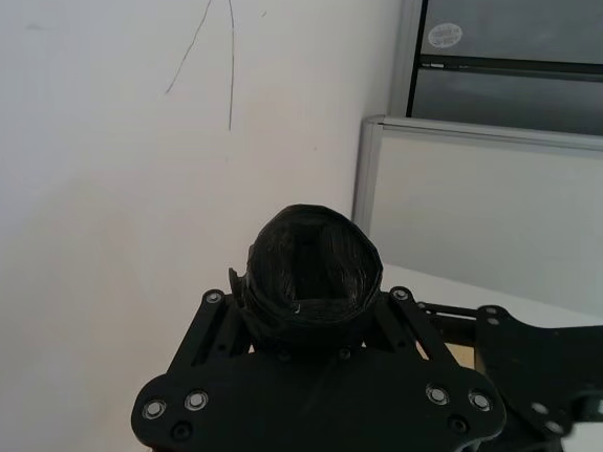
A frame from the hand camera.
### From where this photo was taken, how far away is the spot at pixel <556, 8>? No need to be exact.
1114 millimeters

### Is the garbage bag at <313, 272> nearer the camera than the spot at pixel <332, 385>, or is it the reverse?
the spot at pixel <332, 385>

### Measure the straight-line distance from the spot at pixel <517, 43> to the garbage bag at <313, 272>. No need to be exact.
1305 millimeters

### How far away does the spot at pixel <187, 176> sit from the point where this was shot? No need to be exact.
337 millimeters

### Please determine how far apart the spot at pixel <152, 393> and the spot at pixel <590, 335> are. No need to be exact.
226 millimeters

### Hey, which is nearer the camera, the spot at pixel <517, 43> or the spot at pixel <244, 176>?
the spot at pixel <244, 176>

### How far away from the viewer does the spot at pixel <152, 393> sit? No need to be exact.
115 millimeters

### From the camera, how far is the spot at pixel <590, 335>? No need to be exact.
225 millimeters

